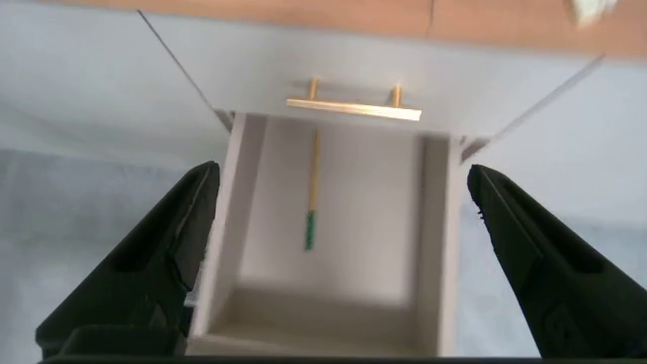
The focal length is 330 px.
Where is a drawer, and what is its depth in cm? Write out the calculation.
Location: (472, 86)
Edge pixels: (179, 61), (542, 98)
Size in the image = sqrt((542 - 179)^2 + (98 - 61)^2) = 365 px
Actual size: about 39.6 cm
Depth = focal length * actual size / size in the image = 330 * 39.6 / 365 = 35.8 cm
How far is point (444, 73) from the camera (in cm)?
33.1
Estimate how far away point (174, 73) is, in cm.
37.0
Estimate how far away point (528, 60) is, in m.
0.298
